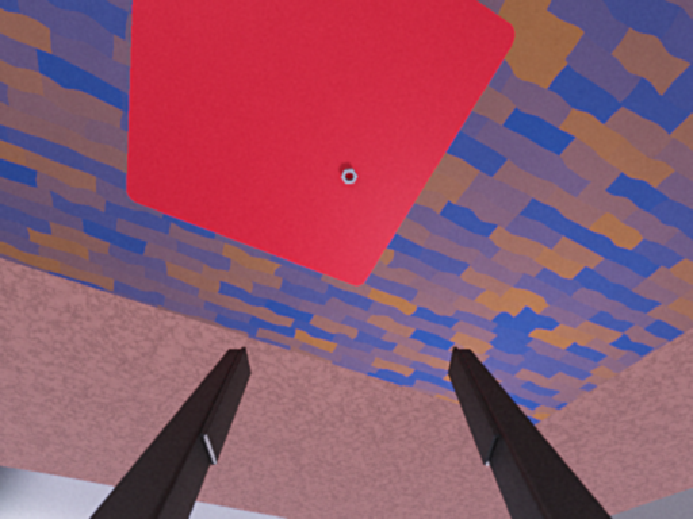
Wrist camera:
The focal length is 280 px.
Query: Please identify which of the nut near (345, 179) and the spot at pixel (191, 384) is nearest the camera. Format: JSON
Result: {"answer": "nut near (345, 179)"}
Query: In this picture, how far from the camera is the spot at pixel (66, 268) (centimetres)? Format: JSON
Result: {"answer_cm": 42.7}
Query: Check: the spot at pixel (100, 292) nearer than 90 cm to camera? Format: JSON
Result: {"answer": false}
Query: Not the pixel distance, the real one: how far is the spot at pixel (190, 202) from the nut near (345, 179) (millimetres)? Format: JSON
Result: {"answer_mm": 203}
